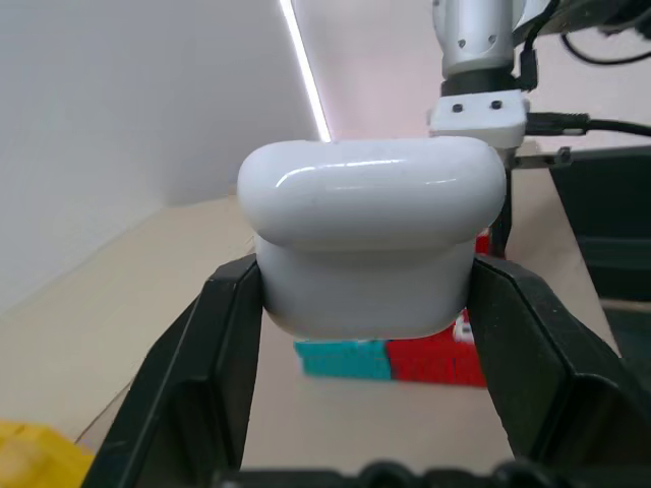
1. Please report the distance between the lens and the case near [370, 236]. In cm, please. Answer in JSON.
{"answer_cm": 7.5}
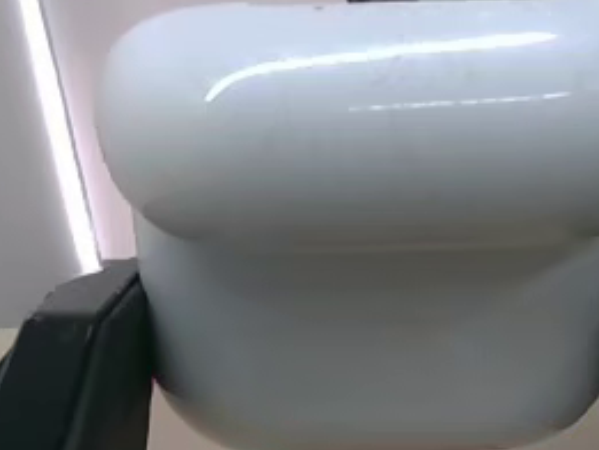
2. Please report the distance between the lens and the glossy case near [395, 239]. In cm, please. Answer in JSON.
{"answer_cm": 7.9}
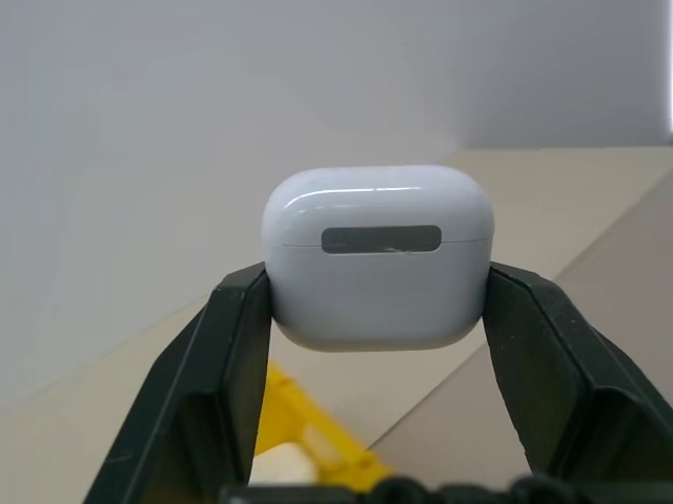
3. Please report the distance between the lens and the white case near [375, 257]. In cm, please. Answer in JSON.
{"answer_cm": 8.5}
